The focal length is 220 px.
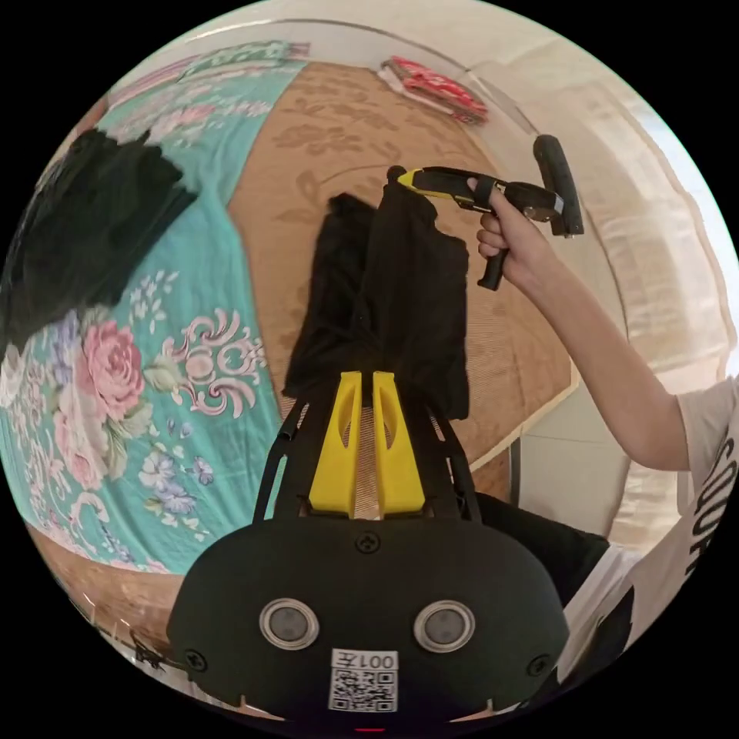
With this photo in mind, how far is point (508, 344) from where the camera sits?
0.543 m

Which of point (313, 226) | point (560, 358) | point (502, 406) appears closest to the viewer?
point (313, 226)

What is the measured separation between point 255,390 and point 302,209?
1.150 ft

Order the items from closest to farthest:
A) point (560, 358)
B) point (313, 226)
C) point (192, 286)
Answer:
point (192, 286), point (313, 226), point (560, 358)

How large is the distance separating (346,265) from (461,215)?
487 millimetres

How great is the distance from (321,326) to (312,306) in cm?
3.8

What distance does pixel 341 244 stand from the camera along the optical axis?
34.7 centimetres

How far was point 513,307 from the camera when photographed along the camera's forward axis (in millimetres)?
582

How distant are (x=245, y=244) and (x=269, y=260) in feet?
0.186

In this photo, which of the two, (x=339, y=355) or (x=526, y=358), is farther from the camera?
(x=526, y=358)

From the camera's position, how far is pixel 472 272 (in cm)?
50.3

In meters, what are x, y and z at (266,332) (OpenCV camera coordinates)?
(-0.161, -0.064, 0.300)

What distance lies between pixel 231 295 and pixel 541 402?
0.872 meters

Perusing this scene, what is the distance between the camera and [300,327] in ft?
1.058

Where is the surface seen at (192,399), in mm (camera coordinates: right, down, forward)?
(-252, 33, 239)

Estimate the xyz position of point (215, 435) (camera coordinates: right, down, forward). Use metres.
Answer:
(-0.219, 0.082, 0.248)

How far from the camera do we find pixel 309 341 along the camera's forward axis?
0.316 meters

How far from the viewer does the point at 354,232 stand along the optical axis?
1.170ft

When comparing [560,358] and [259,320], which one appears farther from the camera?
[560,358]

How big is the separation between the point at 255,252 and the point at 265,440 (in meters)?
0.302

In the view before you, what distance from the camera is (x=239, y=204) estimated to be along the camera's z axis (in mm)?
287

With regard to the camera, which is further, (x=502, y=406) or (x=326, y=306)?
(x=502, y=406)

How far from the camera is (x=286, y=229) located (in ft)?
1.060
